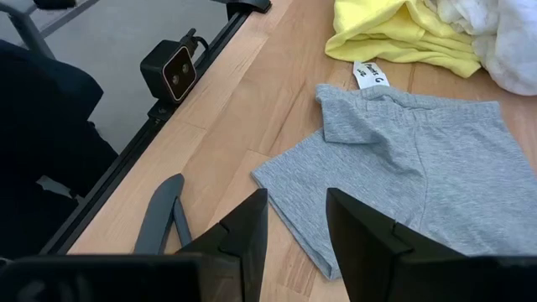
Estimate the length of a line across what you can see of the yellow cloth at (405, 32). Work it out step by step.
True span ≈ 16.4 cm
Endpoints: (334, 23), (471, 42)
Apparent span = sqrt((471 - 334)^2 + (42 - 23)^2) = 138 px
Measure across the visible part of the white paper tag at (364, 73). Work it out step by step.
True span ≈ 3.4 cm
Endpoints: (354, 75), (383, 72)
Apparent span = sqrt((383 - 354)^2 + (75 - 72)^2) = 29 px
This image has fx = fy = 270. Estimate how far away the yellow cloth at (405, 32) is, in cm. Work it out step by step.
Distance = focal length * true span / apparent span = 270 * 16.4 / 138 = 32.1 cm
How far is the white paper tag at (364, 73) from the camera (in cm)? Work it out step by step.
Distance = focal length * true span / apparent span = 270 * 3.4 / 29 = 31.7 cm
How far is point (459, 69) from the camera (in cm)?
32.0
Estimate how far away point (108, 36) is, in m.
1.66
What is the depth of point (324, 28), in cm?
37.5
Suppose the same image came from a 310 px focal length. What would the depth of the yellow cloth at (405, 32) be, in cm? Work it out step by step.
Distance = focal length * true span / apparent span = 310 * 16.4 / 138 = 36.8 cm
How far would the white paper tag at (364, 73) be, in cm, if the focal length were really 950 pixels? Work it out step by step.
Distance = focal length * true span / apparent span = 950 * 3.4 / 29 = 111.4 cm
